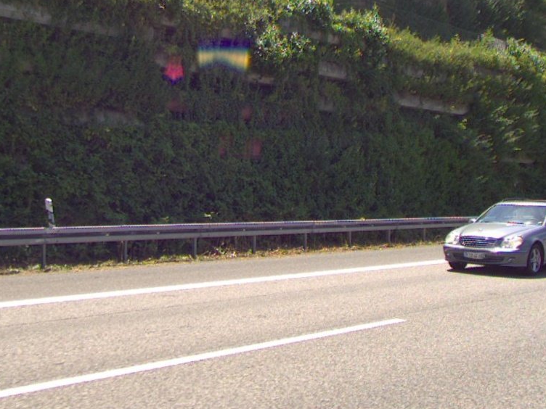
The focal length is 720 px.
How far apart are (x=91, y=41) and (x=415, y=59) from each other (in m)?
15.9

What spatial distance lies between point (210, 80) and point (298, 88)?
3620mm

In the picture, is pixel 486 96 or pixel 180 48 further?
pixel 486 96

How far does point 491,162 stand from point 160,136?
18810mm

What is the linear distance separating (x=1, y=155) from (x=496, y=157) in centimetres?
2369

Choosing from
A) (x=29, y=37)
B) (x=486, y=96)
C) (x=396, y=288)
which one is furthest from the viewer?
(x=486, y=96)

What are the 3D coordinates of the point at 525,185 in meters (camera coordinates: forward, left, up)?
(34.93, -11.37, 0.86)

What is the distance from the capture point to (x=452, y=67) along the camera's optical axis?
106ft

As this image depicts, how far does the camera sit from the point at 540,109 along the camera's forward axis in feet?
122

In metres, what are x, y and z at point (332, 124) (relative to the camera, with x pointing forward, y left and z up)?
(25.20, -1.95, 2.65)

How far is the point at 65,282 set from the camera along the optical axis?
11.2 metres

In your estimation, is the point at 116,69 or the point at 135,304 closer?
the point at 135,304

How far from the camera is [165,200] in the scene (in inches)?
753

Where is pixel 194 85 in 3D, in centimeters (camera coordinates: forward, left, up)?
(2159, 237, 347)

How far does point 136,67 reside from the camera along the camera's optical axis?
1921 centimetres

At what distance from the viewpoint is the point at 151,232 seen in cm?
1518

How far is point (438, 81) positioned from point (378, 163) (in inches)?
240

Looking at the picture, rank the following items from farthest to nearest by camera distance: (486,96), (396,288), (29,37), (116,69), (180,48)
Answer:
(486,96) > (180,48) > (116,69) > (29,37) > (396,288)

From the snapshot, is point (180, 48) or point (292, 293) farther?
point (180, 48)

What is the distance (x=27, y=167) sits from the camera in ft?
52.4

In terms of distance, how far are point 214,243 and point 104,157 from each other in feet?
12.6

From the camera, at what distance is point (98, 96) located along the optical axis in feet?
61.3

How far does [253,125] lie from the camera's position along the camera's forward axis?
885 inches
